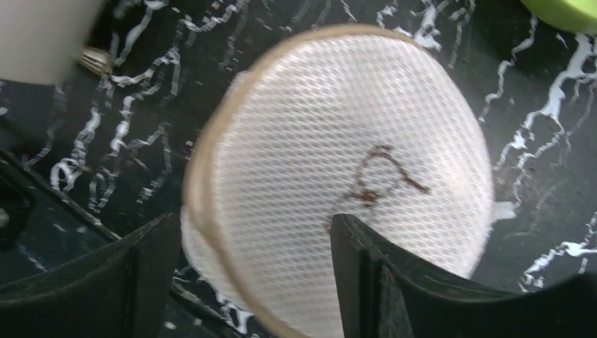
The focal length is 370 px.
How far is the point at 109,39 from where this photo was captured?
337mm

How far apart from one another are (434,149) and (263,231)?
0.320 feet

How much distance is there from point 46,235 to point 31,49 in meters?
0.204

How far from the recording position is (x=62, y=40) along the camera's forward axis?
0.259 meters

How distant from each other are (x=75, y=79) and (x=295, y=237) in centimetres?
29.4

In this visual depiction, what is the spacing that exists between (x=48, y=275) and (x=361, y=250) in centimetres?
7.7

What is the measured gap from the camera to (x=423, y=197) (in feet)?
0.640

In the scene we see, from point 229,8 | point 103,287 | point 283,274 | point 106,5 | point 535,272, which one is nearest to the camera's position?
point 103,287

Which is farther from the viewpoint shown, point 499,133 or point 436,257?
point 499,133

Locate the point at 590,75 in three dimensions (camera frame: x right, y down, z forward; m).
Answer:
(0.193, -0.062, 0.258)

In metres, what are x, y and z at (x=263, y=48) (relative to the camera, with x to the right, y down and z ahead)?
(-0.029, -0.099, 0.306)

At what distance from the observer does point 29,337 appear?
5.1 cm

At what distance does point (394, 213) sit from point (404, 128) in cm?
4.4

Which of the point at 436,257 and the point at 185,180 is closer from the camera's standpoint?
the point at 436,257

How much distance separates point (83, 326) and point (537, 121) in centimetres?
29.1

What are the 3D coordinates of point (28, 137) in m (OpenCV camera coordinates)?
(-0.274, -0.032, 0.357)

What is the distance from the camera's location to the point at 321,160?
0.186 m

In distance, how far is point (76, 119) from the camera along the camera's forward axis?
0.345 m

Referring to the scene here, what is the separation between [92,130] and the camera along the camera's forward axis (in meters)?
0.341

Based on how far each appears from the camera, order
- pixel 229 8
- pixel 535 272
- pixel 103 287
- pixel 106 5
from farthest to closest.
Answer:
pixel 106 5
pixel 229 8
pixel 535 272
pixel 103 287

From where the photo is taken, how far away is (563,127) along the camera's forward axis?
261 mm

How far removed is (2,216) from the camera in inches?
14.16

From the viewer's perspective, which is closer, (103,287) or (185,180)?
(103,287)
